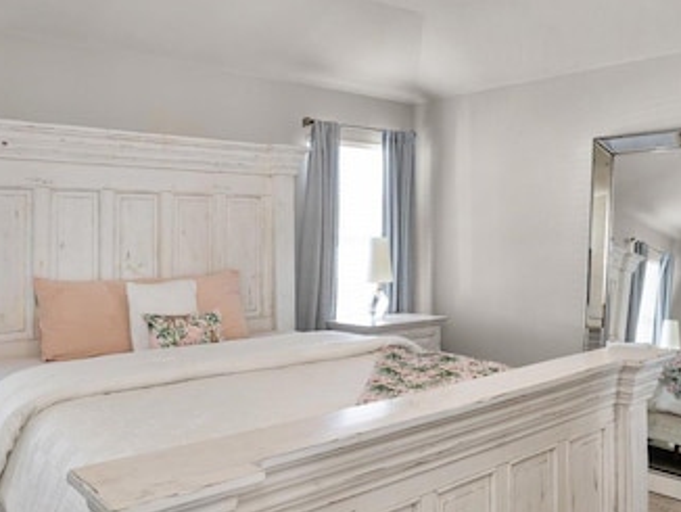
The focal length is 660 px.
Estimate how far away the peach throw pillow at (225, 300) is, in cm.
358.0
